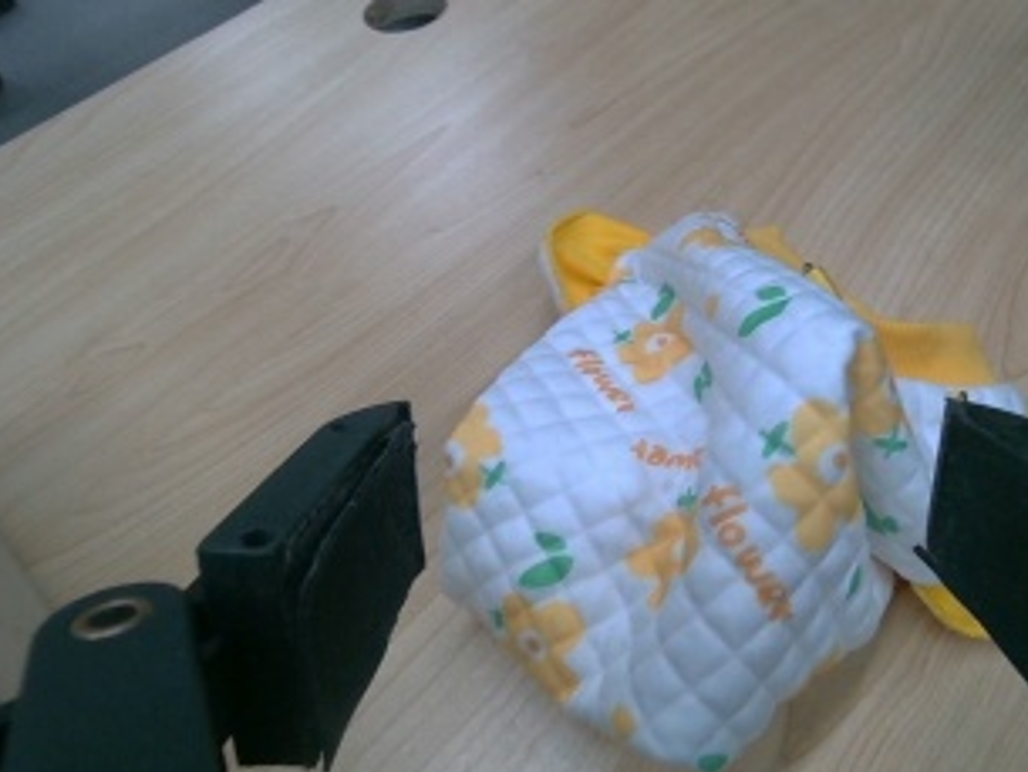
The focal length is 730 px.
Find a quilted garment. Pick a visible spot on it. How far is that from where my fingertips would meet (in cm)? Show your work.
Where the fingertips would meet: at (662, 453), depth ≈ 11.4 cm
Quilted garment: at (685, 412), depth ≈ 19.5 cm
Ahead = object depth - fingertip depth = 19.5 - 11.4 = 8.1 cm
Right of the fingertips ≈ 1.3 cm
Down from the fingertips ≈ -0.5 cm
Total distance = √(ahead² + right² + down²) = √(8.1² + 1.3² + (-0.5)²) = 8.2 cm
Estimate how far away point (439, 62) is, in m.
0.391
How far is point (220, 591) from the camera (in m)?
0.066
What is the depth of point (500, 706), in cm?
20.9
